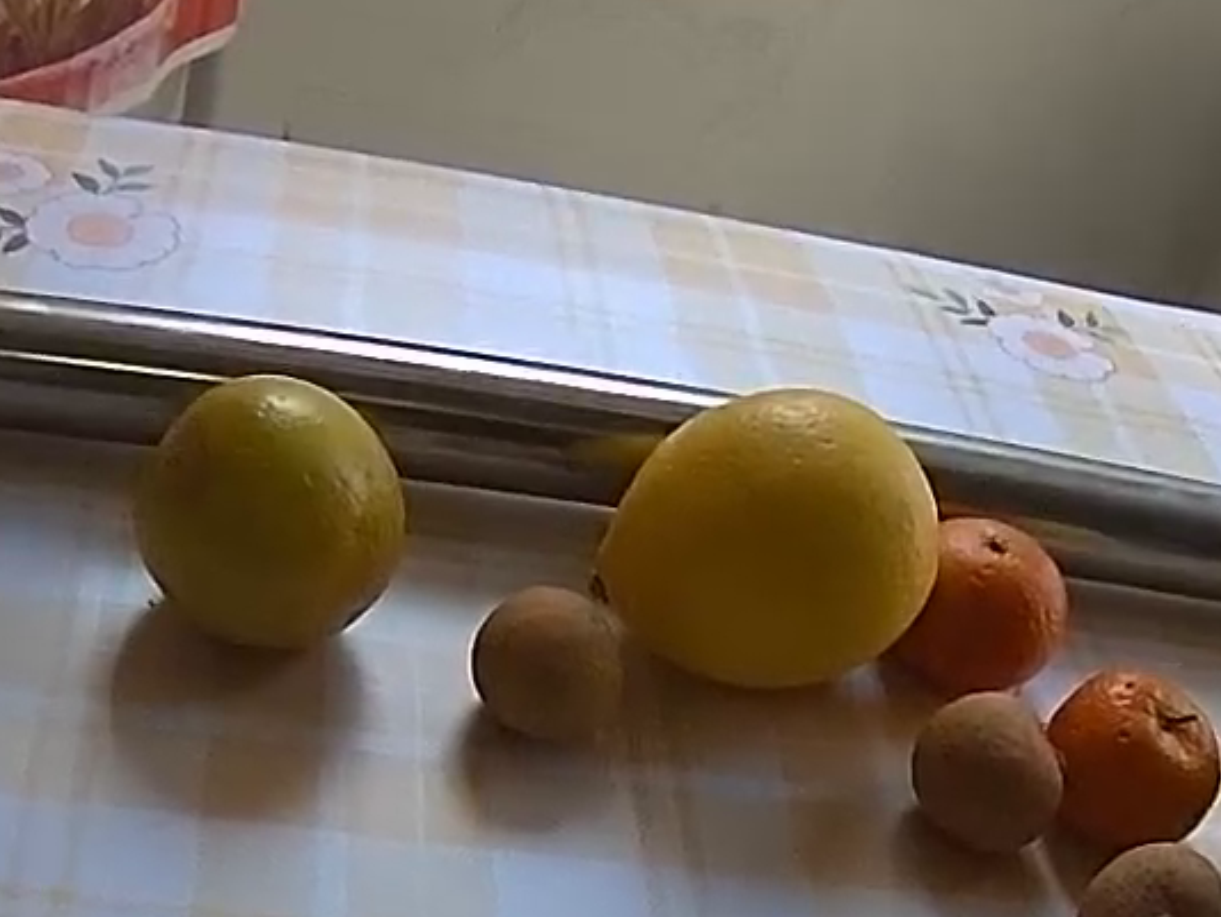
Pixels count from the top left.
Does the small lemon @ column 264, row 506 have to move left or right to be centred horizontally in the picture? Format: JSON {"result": "right"}
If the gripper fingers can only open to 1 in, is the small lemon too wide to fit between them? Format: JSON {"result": true}
